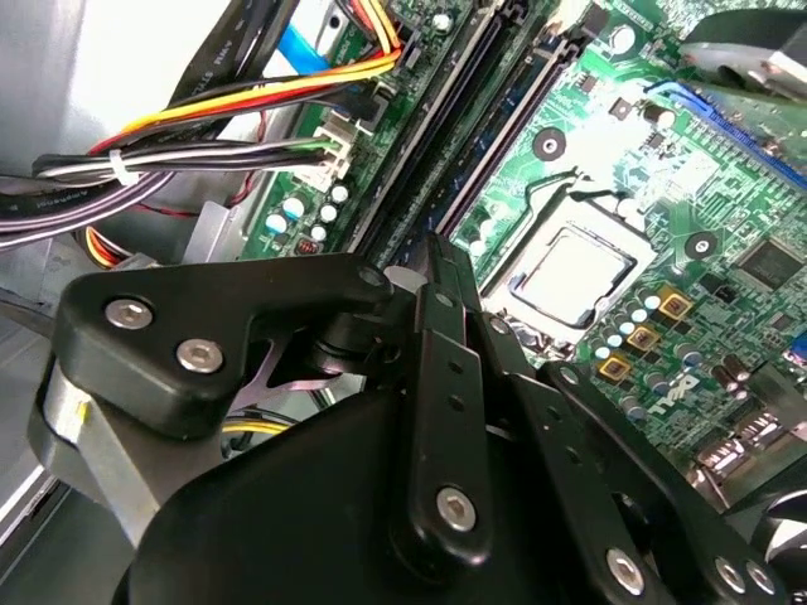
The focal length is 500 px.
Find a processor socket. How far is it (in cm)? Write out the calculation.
Pixel: (570, 265)
Opposite edges: (534, 329), (605, 210)
Span in pixels = sqrt((605 - 534)^2 + (329 - 210)^2) = 139 px
True span ≈ 5.6 cm
Distance from the camera = focal length * true span / span in pixels = 500 * 5.6 / 139 = 20.1 cm
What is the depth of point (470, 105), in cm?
16.8
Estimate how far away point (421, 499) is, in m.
0.061
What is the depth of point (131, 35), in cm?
18.1
